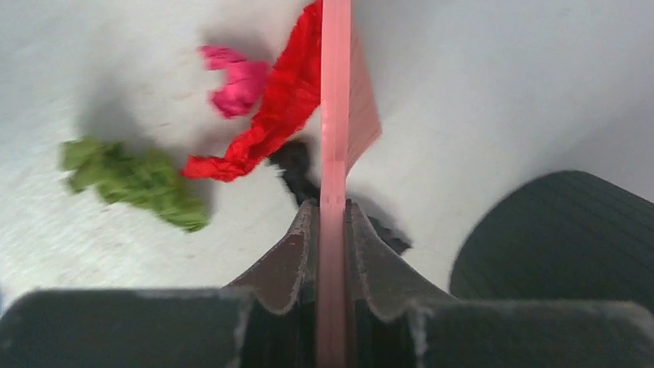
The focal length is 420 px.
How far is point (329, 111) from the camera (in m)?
0.14
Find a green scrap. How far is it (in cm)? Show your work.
Position in the image: (139, 180)
Edges: (62, 152), (201, 200)
Size in the image = √((201 - 62)² + (200 - 152)²) = 147 px
Actual size ≈ 7.5 cm
Distance from the camera = focal length · actual size / size in the image = 420 · 7.5 / 147 = 21.4 cm
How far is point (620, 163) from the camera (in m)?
0.38
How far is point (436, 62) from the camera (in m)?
0.27
